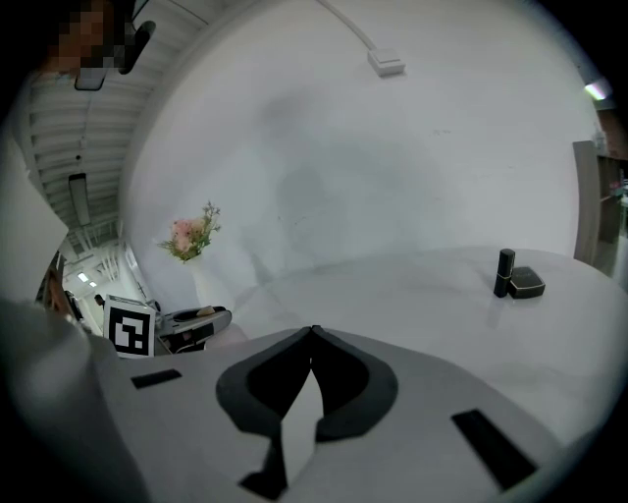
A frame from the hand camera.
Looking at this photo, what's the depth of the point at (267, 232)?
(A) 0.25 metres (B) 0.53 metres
(B)
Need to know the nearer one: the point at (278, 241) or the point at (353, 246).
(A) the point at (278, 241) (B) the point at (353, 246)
(B)
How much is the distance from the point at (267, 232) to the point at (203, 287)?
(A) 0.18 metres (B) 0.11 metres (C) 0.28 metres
(C)
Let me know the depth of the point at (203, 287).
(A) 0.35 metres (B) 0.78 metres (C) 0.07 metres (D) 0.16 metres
(A)
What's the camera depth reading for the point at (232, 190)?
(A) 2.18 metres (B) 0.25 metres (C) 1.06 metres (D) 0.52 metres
(D)
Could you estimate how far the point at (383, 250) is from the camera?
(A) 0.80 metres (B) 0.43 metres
(B)
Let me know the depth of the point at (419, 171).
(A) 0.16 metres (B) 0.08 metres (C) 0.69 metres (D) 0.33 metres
(D)
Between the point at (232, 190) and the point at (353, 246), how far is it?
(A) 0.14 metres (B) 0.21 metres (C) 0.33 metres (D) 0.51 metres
(D)
